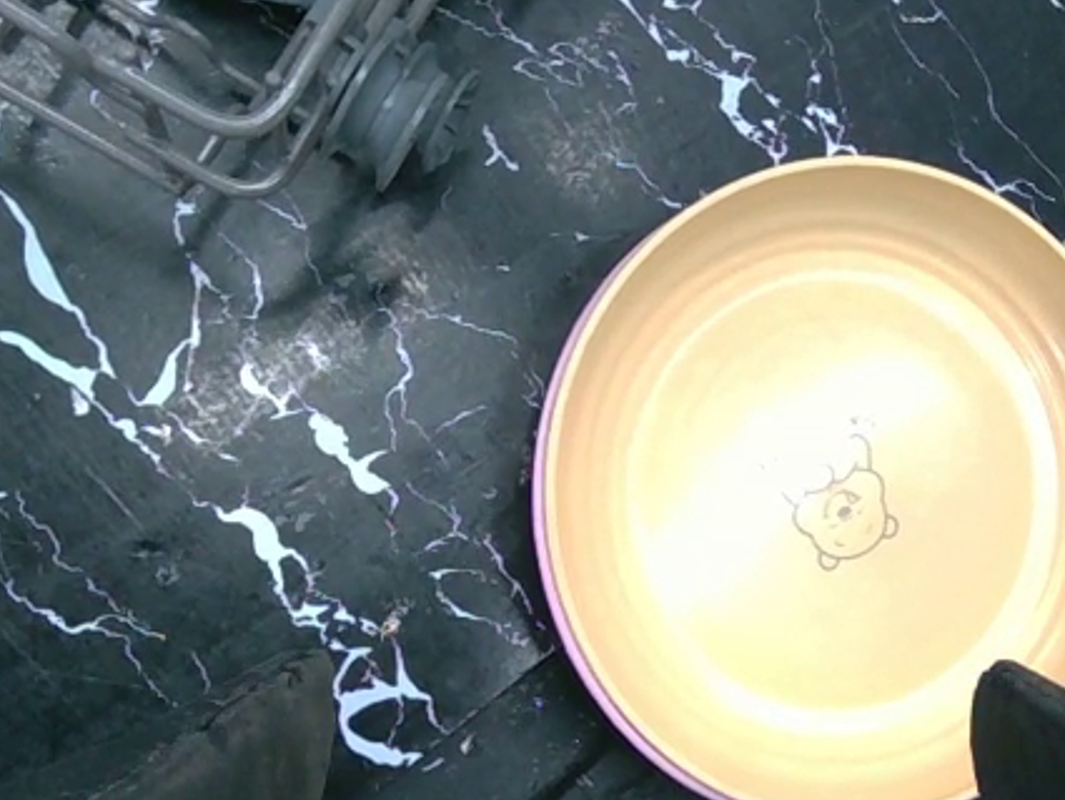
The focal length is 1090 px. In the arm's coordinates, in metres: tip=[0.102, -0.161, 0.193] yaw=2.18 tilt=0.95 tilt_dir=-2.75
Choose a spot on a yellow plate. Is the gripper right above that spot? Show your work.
Yellow plate: at (850, 485)
Where the gripper would land: (474, 633)
Offset right in the picture ~ 0.117 m
Offset up in the picture ~ 0.047 m
Picture right, in the arm's axes = (cos(yaw), sin(yaw)) = (cos(2.18), sin(2.18)) = (-0.572, 0.820)
Picture up, in the arm's axes = (-sin(yaw), cos(yaw)) = (-0.820, -0.572)
Move = offset right * picture right + offset up * picture up = 0.117 * (-0.572, 0.820) + 0.047 * (-0.820, -0.572) = (-0.105, 0.069) m
Target = tip + move = (0.102, -0.161) + (-0.105, 0.069) = (-0.003, -0.092) m
Length of the move = sqrt((-0.105)**2 + 0.069**2) = 0.126 m
Lined up (within 0.02 m)? 0.126 >= 0.02, so no
